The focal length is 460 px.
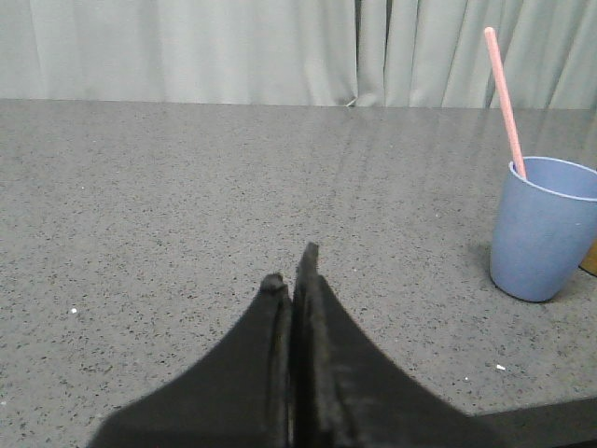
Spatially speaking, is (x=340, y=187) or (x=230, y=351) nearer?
(x=230, y=351)

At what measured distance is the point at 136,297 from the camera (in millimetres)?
355

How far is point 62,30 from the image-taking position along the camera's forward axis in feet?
2.284

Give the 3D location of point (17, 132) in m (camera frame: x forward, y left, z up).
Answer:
(0.618, 0.378, 0.095)

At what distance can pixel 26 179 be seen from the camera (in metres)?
0.506

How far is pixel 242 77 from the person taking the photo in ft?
2.594

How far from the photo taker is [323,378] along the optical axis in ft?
0.243

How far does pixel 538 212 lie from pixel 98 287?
1.119ft

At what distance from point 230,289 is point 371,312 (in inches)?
4.49

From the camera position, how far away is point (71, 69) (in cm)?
72.6

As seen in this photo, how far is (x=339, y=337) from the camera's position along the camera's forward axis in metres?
0.085

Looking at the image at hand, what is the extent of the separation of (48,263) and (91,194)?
0.123 meters

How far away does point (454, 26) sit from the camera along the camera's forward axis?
815mm

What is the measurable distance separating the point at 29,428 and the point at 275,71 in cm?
65.6

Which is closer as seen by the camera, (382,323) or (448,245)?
(382,323)

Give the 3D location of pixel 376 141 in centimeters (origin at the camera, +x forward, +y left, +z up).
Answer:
(70.0, -11.8, 9.5)

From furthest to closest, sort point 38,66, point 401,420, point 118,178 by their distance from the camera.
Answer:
1. point 38,66
2. point 118,178
3. point 401,420

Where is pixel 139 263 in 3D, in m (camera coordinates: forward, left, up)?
(0.392, 0.136, -0.052)

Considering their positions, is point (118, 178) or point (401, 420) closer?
point (401, 420)

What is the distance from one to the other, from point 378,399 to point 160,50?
0.767 metres

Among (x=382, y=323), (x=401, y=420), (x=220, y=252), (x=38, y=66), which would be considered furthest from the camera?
(x=38, y=66)

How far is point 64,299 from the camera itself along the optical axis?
13.68 inches

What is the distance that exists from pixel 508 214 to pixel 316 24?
527 mm
